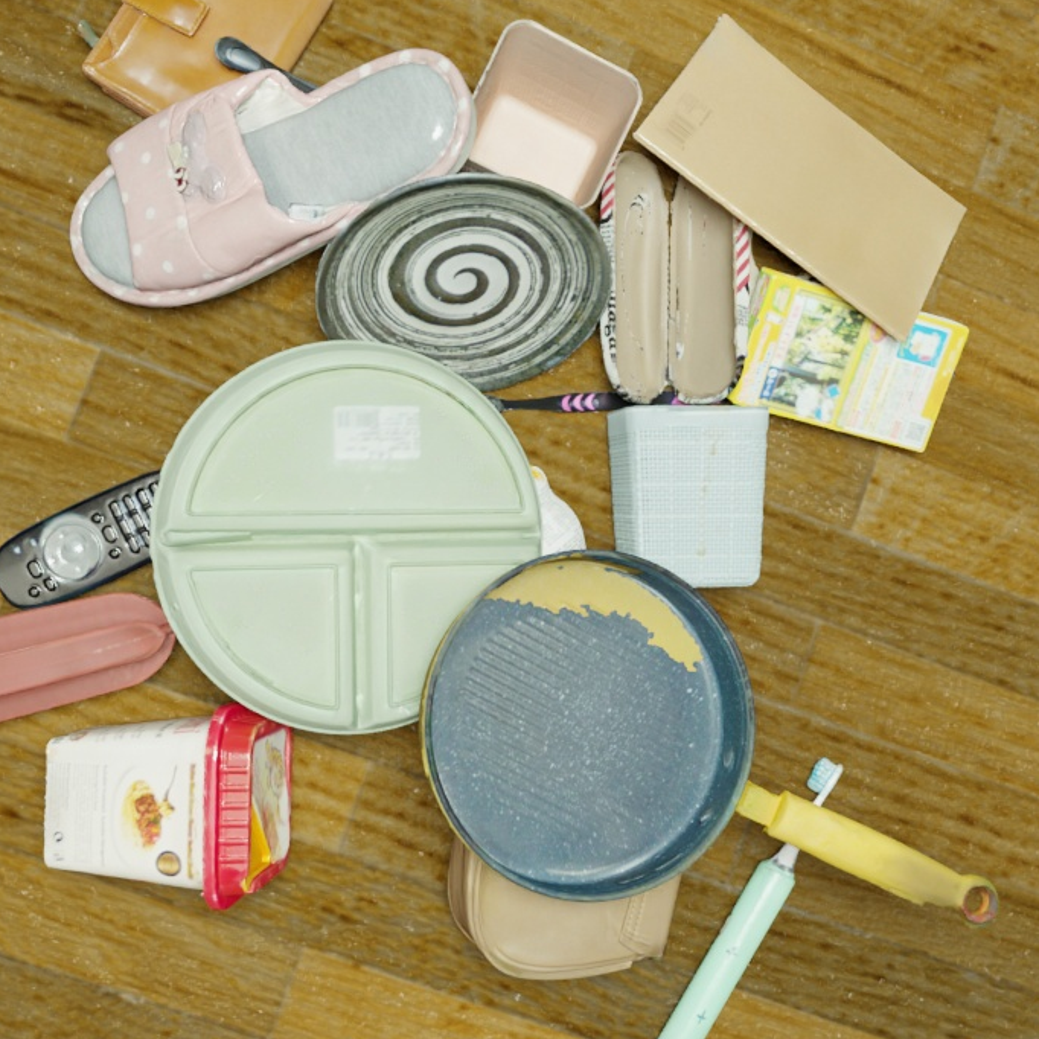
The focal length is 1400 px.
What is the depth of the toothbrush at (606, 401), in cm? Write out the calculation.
Edge pixels: (496, 409), (726, 398)
Real size parallel to the image plane ≈ 15.0 cm
Size in pixels = √((726 - 496)² + (409 - 398)²) = 230 px
Distance = focal length × real size / size in pixels = 1400 × 15.0 / 230 = 91.3 cm
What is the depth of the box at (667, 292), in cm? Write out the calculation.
Edge pixels: (640, 152), (640, 403)
Real size parallel to the image plane ≈ 15.9 cm
Size in pixels = 403 - 152 = 251 px
Distance = focal length × real size / size in pixels = 1400 × 15.9 / 251 = 88.7 cm
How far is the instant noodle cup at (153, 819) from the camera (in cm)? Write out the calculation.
Edge pixels: (43, 811), (290, 811)
Real size parallel to the image plane ≈ 14.7 cm
Size in pixels = 290 - 43 = 247 px
Distance = focal length × real size / size in pixels = 1400 × 14.7 / 247 = 83.3 cm
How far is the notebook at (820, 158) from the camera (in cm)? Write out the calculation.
Edge pixels: (677, 76), (938, 273)
Real size parallel to the image plane ≈ 20.9 cm
Size in pixels = √((938 - 677)² + (273 - 76)²) = 327 px
Distance = focal length × real size / size in pixels = 1400 × 20.9 / 327 = 89.5 cm
